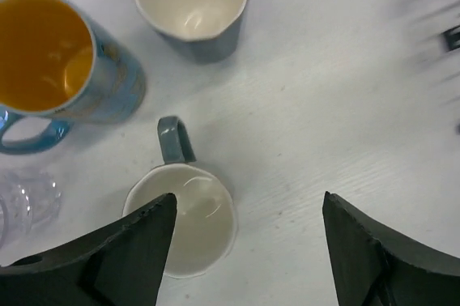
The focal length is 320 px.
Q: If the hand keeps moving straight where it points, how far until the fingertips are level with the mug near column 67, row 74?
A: Around 19.0 centimeters
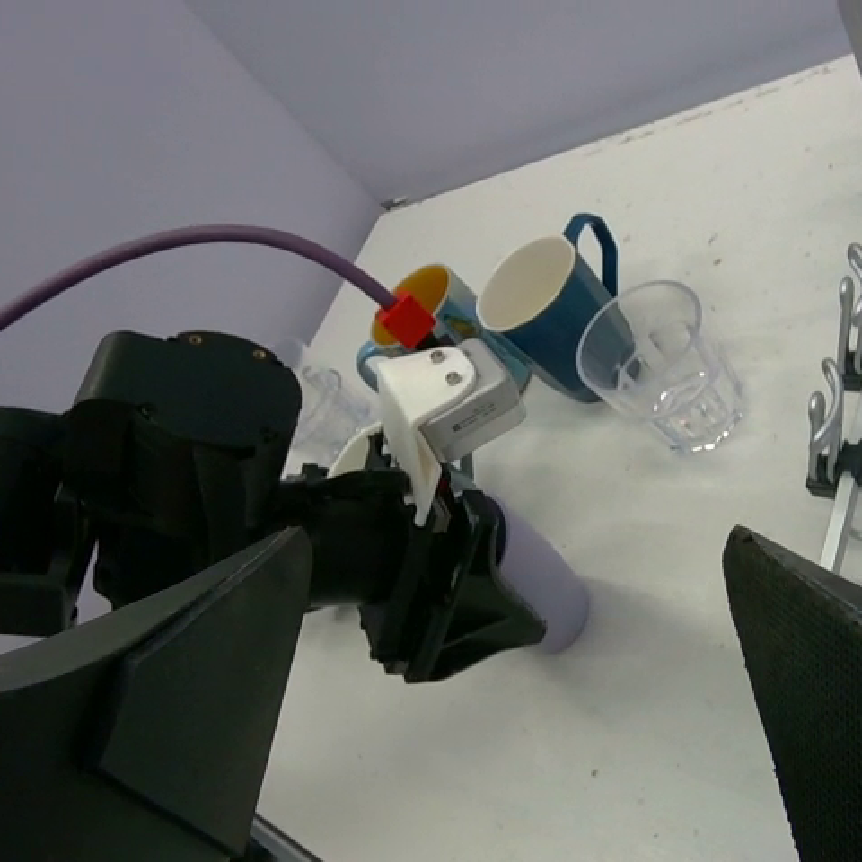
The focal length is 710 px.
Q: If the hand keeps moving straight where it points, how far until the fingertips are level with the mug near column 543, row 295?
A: Around 29.3 centimeters
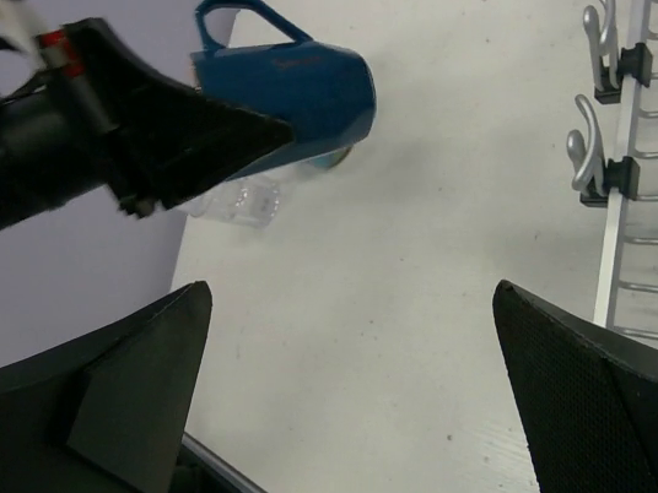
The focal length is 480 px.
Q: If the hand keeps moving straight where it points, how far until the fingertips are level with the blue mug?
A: Around 16.1 centimeters
